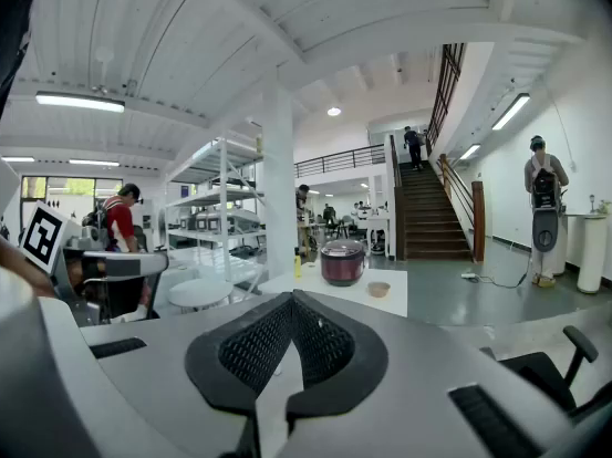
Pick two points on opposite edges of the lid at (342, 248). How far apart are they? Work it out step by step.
Real size ≈ 23.0 cm
Endpoints: (322, 248), (362, 248)
Size in pixels = 362 − 322 = 40 px
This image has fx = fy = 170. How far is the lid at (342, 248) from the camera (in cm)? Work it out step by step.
Distance from the camera = focal length × real size / size in pixels = 170 × 23.0 / 40 = 97.8 cm
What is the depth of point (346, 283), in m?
0.852
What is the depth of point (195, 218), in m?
2.084
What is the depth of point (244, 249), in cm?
430.2
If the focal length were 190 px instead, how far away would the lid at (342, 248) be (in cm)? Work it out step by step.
Distance from the camera = focal length × real size / size in pixels = 190 × 23.0 / 40 = 109.2 cm
